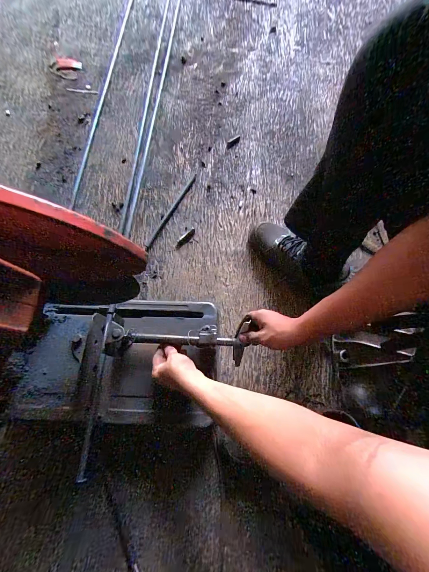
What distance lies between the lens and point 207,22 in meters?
1.056

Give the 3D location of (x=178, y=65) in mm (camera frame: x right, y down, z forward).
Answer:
(-138, -846, 939)

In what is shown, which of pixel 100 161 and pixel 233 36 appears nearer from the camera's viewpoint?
pixel 100 161

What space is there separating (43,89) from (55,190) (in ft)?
1.547

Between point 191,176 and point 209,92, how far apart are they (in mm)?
381

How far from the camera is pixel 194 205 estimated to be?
2.377 feet

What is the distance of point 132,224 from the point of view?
0.702 meters

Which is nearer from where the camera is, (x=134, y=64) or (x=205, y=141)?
(x=205, y=141)

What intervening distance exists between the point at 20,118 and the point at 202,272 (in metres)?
0.841

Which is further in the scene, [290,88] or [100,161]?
[290,88]

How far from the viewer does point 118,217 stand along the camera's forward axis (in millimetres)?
705

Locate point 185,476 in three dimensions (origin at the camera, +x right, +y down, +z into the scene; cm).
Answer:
(-4.8, 31.8, 41.0)

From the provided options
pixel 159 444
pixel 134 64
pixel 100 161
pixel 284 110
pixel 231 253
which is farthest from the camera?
pixel 134 64

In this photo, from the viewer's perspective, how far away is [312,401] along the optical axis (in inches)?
21.79

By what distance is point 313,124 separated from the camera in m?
0.830

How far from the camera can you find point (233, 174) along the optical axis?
0.768 m

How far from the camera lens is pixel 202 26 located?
1.057 m

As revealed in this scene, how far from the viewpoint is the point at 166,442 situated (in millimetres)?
455

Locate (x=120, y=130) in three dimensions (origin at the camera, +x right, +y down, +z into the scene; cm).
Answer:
(-31.3, -51.9, 82.0)

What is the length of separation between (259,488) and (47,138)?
109.8 cm

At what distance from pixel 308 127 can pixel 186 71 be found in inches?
20.34

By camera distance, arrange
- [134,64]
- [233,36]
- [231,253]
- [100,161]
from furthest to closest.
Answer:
[233,36] → [134,64] → [100,161] → [231,253]

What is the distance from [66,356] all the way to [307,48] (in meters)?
1.385
